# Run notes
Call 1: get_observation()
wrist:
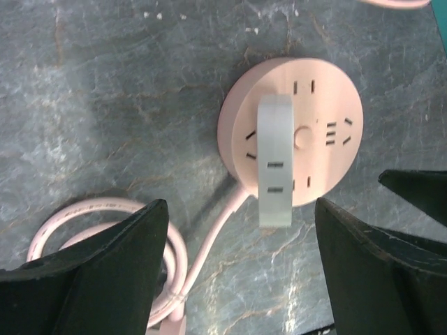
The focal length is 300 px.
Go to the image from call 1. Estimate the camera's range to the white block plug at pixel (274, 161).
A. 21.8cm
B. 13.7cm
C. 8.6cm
B. 13.7cm

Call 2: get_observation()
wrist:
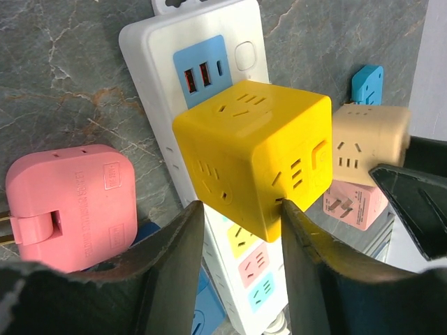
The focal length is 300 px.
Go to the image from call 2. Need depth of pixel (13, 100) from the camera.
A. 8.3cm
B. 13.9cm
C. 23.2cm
B. 13.9cm

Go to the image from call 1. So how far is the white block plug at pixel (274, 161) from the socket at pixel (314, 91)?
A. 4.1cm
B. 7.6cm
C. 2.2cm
B. 7.6cm

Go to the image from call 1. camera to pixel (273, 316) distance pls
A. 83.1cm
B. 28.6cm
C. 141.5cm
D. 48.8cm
B. 28.6cm

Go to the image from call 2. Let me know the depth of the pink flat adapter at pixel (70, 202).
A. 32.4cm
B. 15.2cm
B. 15.2cm

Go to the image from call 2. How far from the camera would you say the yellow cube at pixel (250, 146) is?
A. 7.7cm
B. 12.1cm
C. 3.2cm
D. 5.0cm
B. 12.1cm

